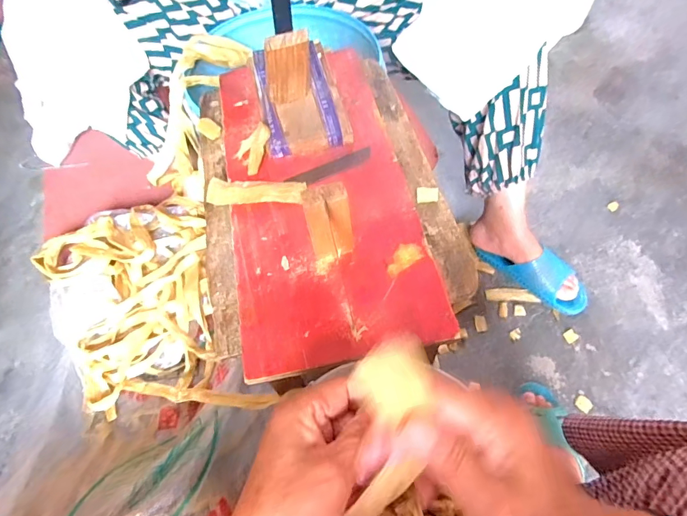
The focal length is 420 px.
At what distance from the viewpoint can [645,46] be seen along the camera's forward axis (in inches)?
46.01

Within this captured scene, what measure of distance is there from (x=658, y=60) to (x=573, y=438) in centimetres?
111.4

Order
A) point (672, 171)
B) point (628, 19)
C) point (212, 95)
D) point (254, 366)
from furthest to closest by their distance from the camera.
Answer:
point (628, 19)
point (672, 171)
point (212, 95)
point (254, 366)

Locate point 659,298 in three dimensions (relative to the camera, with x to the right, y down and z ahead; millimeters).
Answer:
(603, 78, 801)

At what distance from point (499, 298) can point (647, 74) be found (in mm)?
802

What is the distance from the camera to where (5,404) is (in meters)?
0.773

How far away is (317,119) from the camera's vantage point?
1.420 ft

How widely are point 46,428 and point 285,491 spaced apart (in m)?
0.710

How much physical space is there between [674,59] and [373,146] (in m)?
1.162

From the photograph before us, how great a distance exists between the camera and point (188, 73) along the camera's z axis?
0.659m

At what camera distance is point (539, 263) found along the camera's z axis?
784 millimetres

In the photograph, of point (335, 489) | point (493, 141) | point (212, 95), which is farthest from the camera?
point (493, 141)

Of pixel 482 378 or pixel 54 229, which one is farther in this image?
pixel 54 229

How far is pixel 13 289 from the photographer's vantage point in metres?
0.923

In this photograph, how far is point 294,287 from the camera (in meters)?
0.355

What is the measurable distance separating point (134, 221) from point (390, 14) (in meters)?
0.628

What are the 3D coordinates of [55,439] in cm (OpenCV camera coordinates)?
(-47.6, 30.1, 69.8)

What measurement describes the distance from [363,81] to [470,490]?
43.6 cm

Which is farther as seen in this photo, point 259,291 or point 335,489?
point 259,291

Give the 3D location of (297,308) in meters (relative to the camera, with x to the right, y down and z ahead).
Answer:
(-0.038, 0.041, 0.345)

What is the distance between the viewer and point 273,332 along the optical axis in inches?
13.18

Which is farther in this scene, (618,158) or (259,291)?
(618,158)

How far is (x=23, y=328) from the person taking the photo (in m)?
0.872
